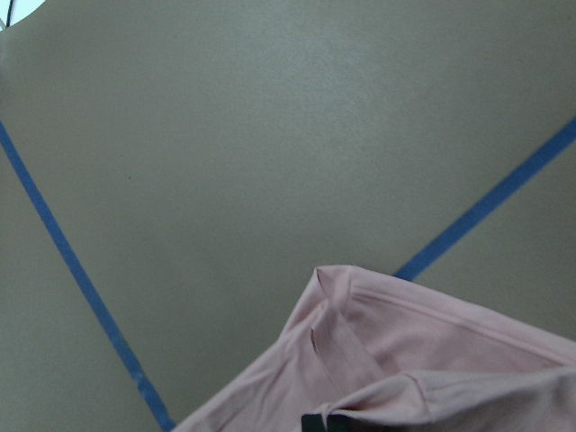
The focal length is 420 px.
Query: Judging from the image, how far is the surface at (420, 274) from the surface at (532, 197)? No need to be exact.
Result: I get 3 inches.
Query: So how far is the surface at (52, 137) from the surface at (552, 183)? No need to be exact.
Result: That's roughly 15 inches.
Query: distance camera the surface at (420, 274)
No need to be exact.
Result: Close to 10 inches.
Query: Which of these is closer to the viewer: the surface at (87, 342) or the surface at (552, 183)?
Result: The surface at (552, 183).
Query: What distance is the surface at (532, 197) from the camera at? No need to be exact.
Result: Around 10 inches.
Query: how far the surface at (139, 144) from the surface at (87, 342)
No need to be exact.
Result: Close to 6 inches.
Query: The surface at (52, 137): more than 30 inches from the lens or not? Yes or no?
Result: no
